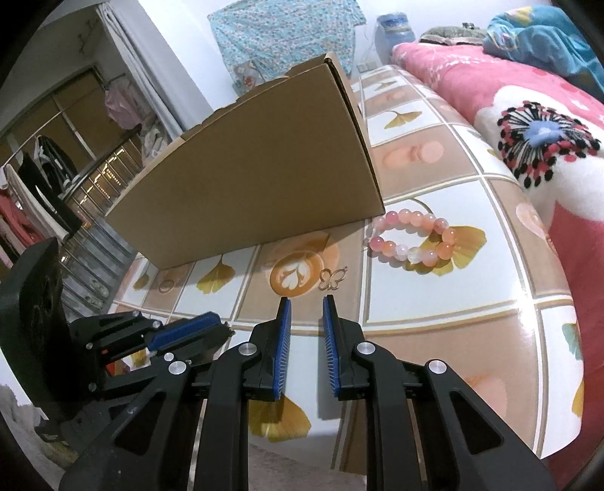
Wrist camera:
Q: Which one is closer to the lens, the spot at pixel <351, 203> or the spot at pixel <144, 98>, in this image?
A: The nearer one is the spot at pixel <351, 203>.
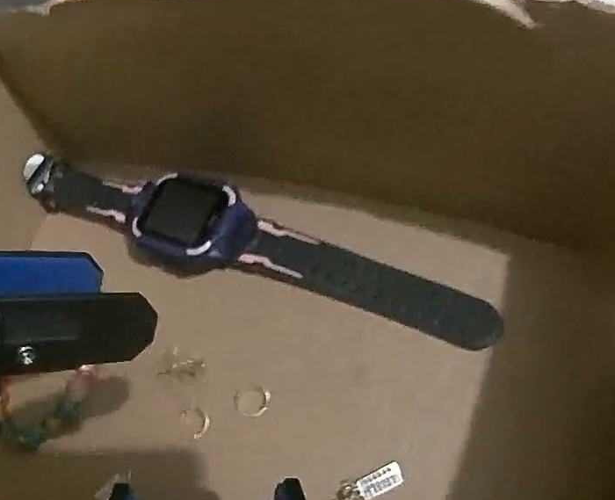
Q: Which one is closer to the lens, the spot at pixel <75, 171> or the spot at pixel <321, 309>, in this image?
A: The nearer one is the spot at pixel <321, 309>.
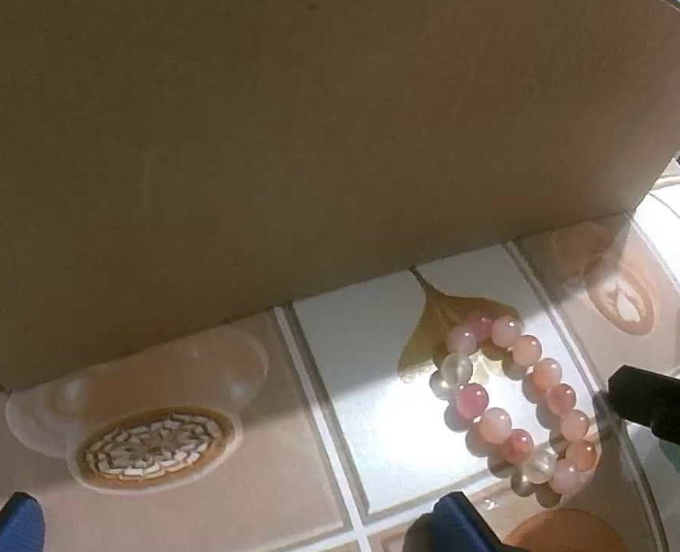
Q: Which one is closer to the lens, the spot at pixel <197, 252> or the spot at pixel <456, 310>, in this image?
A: The nearer one is the spot at pixel <197, 252>.
